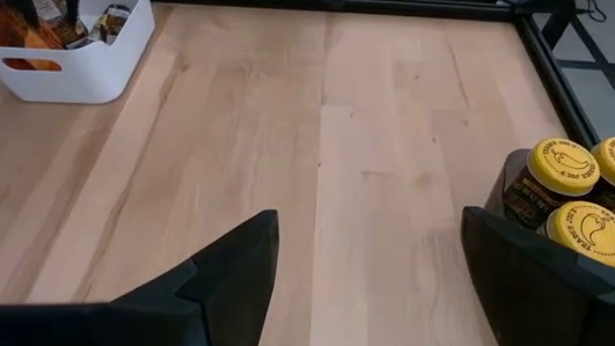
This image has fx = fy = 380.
Judging by eye, the surface at (371, 173) is 40.1 centimeters from the camera.
From where the picture was taken, the surface at (221, 80) is about 48.6 centimeters away.
The range from the camera to the surface at (58, 79) is 42.7 centimeters.
Comparing the surface at (400, 188) with the surface at (400, 336), the nearer to the camera is the surface at (400, 336).
